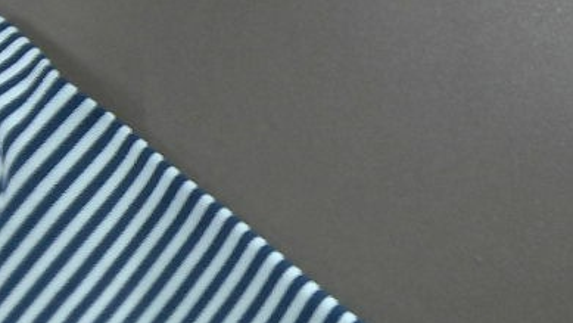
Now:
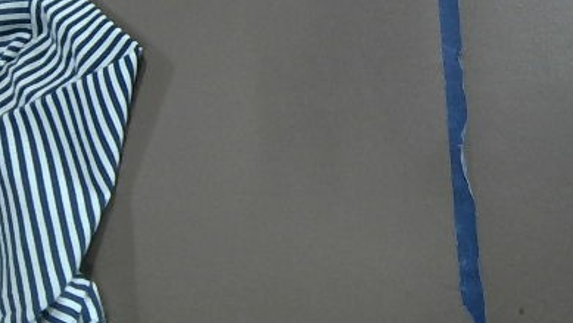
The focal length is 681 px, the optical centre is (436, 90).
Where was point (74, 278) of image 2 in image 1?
out of view
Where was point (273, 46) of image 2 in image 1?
[396, 138]
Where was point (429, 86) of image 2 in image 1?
out of view
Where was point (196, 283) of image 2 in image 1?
out of view
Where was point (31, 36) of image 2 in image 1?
out of view
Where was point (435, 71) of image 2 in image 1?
out of view
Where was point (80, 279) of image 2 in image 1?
out of view
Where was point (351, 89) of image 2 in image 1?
[563, 228]
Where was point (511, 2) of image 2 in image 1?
out of view
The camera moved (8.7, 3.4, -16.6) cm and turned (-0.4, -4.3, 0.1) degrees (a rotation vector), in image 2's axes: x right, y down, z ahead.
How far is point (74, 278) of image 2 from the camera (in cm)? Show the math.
In image 1: out of view, so can't triangulate
Depth ≈ 32.8 cm
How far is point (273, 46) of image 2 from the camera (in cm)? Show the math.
In image 1: (396, 138)
Lens distortion: small
Corrected for the turn = (396, 138) rotated by (0.4, 4.3, -0.1) degrees = (447, 133)
Parallax in x = 447 − 273 = 174 px
Pixels from centre = 447 − 436 = 11 px
Depth = (focal length × move right − pixels from centre × move ahead) ÷ parallax = (681 × 8.7 − 11 × (-16.6)) ÷ 174 = (5924.7 − (-182.6)) ÷ 174 = 6107.3 ÷ 174 = 35.1 cm
